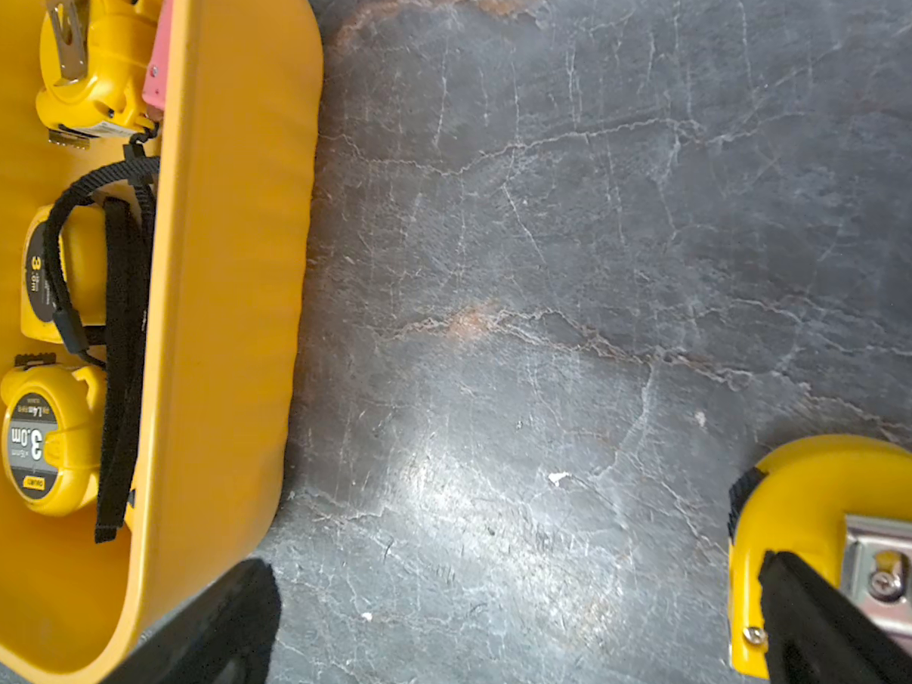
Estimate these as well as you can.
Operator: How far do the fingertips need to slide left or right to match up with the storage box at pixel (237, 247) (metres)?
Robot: 0.089 m left to line up with the storage box at pixel (237, 247).
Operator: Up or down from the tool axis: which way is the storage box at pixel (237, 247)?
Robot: In the gripper frame, the vertical direction toward the storage box at pixel (237, 247) is up.
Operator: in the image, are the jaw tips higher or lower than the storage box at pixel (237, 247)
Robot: In the image, the jaw tips appear lower than the storage box at pixel (237, 247).
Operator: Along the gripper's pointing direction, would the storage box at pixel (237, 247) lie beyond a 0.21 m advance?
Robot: No
